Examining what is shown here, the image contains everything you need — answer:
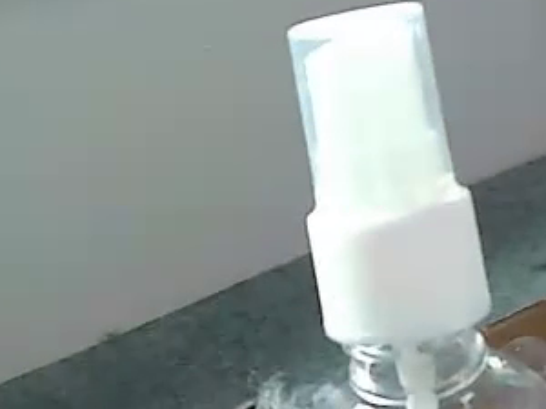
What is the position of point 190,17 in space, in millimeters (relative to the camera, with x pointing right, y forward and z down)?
(-47, 493, -107)

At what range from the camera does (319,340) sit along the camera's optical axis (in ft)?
1.589

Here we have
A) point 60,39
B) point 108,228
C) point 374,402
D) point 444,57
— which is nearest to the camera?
point 374,402

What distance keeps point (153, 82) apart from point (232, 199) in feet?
0.306

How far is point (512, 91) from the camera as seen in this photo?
2.140ft

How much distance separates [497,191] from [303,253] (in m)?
0.170

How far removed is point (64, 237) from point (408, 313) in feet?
1.304

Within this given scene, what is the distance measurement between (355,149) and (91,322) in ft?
1.378

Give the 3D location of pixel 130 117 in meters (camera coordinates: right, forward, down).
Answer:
(-0.082, 0.491, -0.050)

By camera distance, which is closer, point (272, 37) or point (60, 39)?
point (60, 39)

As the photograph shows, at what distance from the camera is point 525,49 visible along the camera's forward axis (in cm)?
64.6

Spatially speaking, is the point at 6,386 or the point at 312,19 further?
the point at 312,19

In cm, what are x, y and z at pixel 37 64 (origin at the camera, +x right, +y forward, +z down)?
(-12.4, 45.6, -7.3)

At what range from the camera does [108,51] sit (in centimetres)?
47.4

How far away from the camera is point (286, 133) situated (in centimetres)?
55.1

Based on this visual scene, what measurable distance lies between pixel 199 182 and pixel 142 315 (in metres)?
0.093

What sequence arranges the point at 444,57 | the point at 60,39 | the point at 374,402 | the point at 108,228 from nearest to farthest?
the point at 374,402, the point at 60,39, the point at 108,228, the point at 444,57

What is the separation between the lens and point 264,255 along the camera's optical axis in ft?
1.869

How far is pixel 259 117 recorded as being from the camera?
53.7cm

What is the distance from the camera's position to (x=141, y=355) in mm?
499

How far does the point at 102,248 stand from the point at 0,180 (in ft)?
0.240

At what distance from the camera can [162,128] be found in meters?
0.504
